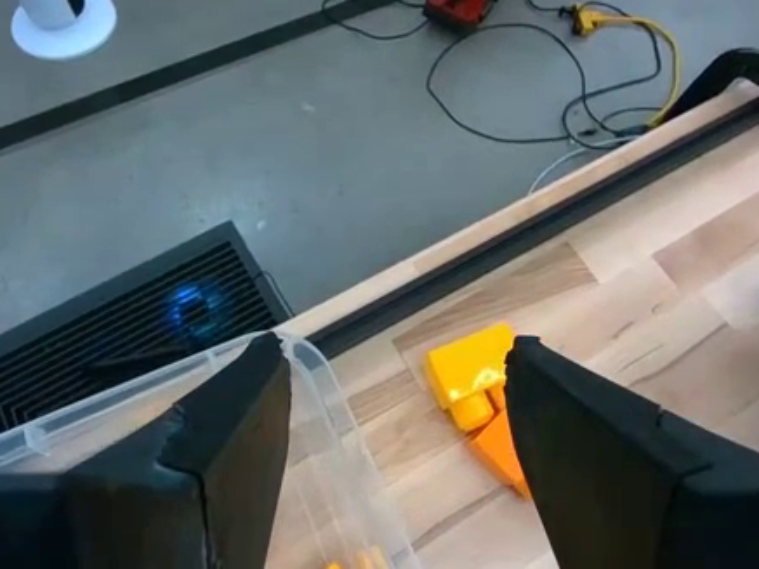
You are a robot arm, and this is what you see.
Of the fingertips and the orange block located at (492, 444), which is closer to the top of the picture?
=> the fingertips
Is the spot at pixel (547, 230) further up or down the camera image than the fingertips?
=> up
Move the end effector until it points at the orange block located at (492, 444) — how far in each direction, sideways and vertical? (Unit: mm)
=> 84 mm right / 184 mm down
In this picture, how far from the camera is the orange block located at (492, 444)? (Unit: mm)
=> 370 mm
